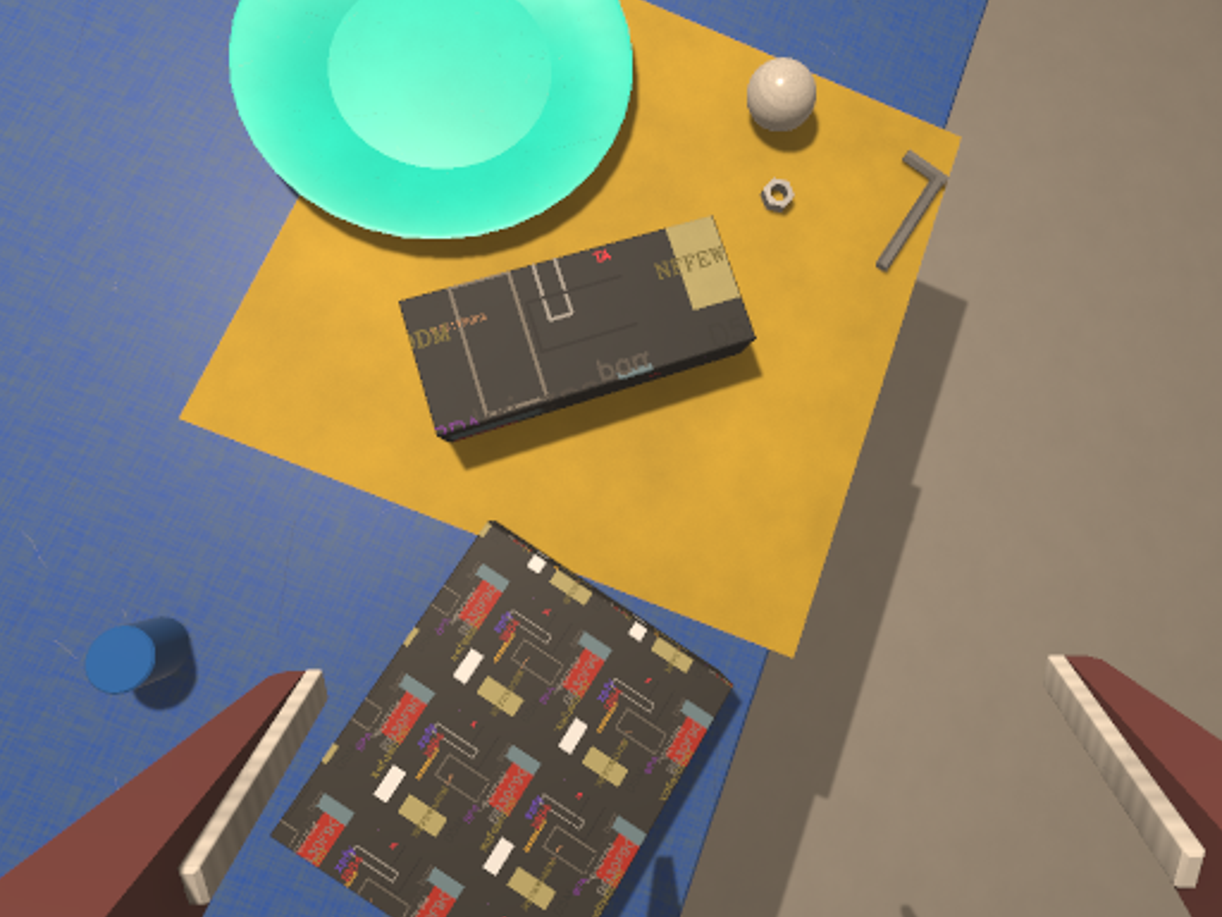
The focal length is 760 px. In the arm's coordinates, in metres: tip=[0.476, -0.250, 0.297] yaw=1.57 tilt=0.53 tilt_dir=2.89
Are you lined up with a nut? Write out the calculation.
Nut: pixel (776, 187)
Where the gripper would land: (601, 557)
Gap right in the picture ≈ 0.104 m
Gap up in the picture ≈ 0.206 m
Picture right, in the arm's axes = (cos(yaw), sin(yaw)) = (cos(1.57), sin(1.57)) = (0.001, 1.000)
Picture up, in the arm's axes = (-sin(yaw), cos(yaw)) = (-1.000, 0.001)
Move = gap right · picture right + gap up · picture up = 0.104 · (0.001, 1.000) + 0.206 · (-1.000, 0.001) = (-0.206, 0.104) m
Goal = tip + move = (0.476, -0.250) + (-0.206, 0.104) = (0.270, -0.146) m
Distance to move = √((-0.206)² + 0.104²) = 0.231 m
Lined up (within 0.02 m)? 0.231 ≥ 0.02, so no
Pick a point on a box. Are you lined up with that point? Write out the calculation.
Box: pixel (507, 755)
Where the gripper would land: (601, 557)
Gap right in the picture ≈ -0.044 m
Gap up in the picture ≈ -0.082 m
Picture right, in the arm's axes = (cos(yaw), sin(yaw)) = (cos(1.57), sin(1.57)) = (0.001, 1.000)
Picture up, in the arm's axes = (-sin(yaw), cos(yaw)) = (-1.000, 0.001)
Move = gap right · picture right + gap up · picture up = -0.044 · (0.001, 1.000) + (-0.082) · (-1.000, 0.001) = (0.082, -0.044) m
Goal = tip + move = (0.476, -0.250) + (0.082, -0.044) = (0.558, -0.294) m
Distance to move = √(0.082² + (-0.044)²) = 0.093 m
Lined up (within 0.02 m)? 0.093 ≥ 0.02, so no
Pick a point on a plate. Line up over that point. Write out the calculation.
Plate: pixel (430, 60)
Where the gripper would land: (601, 557)
Gap right in the picture ≈ -0.094 m
Gap up in the picture ≈ 0.276 m
Picture right, in the arm's axes = (cos(yaw), sin(yaw)) = (cos(1.57), sin(1.57)) = (0.001, 1.000)
Picture up, in the arm's axes = (-sin(yaw), cos(yaw)) = (-1.000, 0.001)
Move = gap right · picture right + gap up · picture up = -0.094 · (0.001, 1.000) + 0.276 · (-1.000, 0.001) = (-0.276, -0.094) m
Goal = tip + move = (0.476, -0.250) + (-0.276, -0.094) = (0.200, -0.344) m
Distance to move = √((-0.276)² + (-0.094)²) = 0.292 m
Lined up to begin with (within 0.02 m)? 0.292 ≥ 0.02, so no
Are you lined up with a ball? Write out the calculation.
Ball: pixel (781, 94)
Where the gripper would land: (601, 557)
Gap right in the picture ≈ 0.100 m
Gap up in the picture ≈ 0.245 m
Picture right, in the arm's axes = (cos(yaw), sin(yaw)) = (cos(1.57), sin(1.57)) = (0.001, 1.000)
Picture up, in the arm's axes = (-sin(yaw), cos(yaw)) = (-1.000, 0.001)
Move = gap right · picture right + gap up · picture up = 0.100 · (0.001, 1.000) + 0.245 · (-1.000, 0.001) = (-0.245, 0.100) m
Goal = tip + move = (0.476, -0.250) + (-0.245, 0.100) = (0.231, -0.150) m
Distance to move = √((-0.245)² + 0.100²) = 0.265 m
Lined up (within 0.02 m)? 0.265 ≥ 0.02, so no
